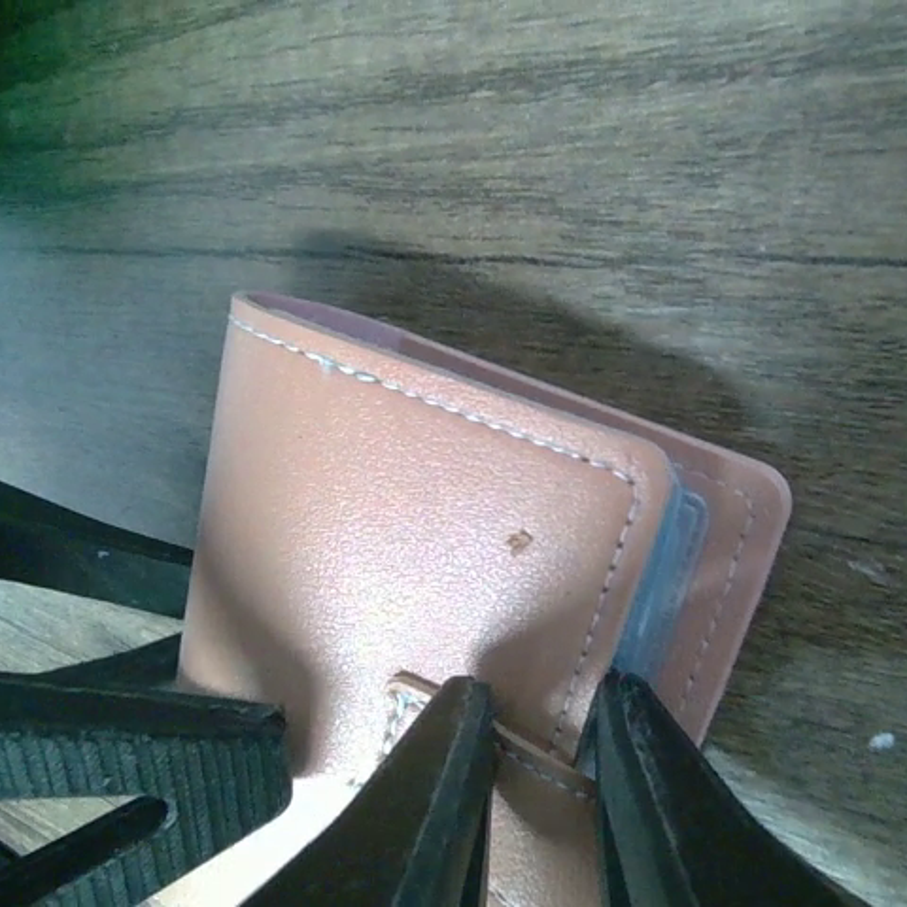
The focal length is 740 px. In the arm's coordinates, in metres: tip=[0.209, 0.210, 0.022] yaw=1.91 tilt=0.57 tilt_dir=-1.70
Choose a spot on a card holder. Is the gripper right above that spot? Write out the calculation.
Card holder: at (426, 514)
Where the gripper would land: (545, 719)
Offset right in the picture ≈ -0.014 m
Offset up in the picture ≈ 0.027 m
Picture right, in the arm's axes = (cos(yaw), sin(yaw)) = (cos(1.91), sin(1.91)) = (-0.333, 0.943)
Picture up, in the arm's axes = (-sin(yaw), cos(yaw)) = (-0.943, -0.333)
Move = offset right · picture right + offset up · picture up = -0.014 · (-0.333, 0.943) + 0.027 · (-0.943, -0.333) = (-0.021, -0.022) m
Target = tip + move = (0.209, 0.210) + (-0.021, -0.022) = (0.188, 0.188) m
Distance to move = √((-0.021)² + (-0.022)²) = 0.030 m
Lined up (within 0.02 m)? 0.030 ≥ 0.02, so no
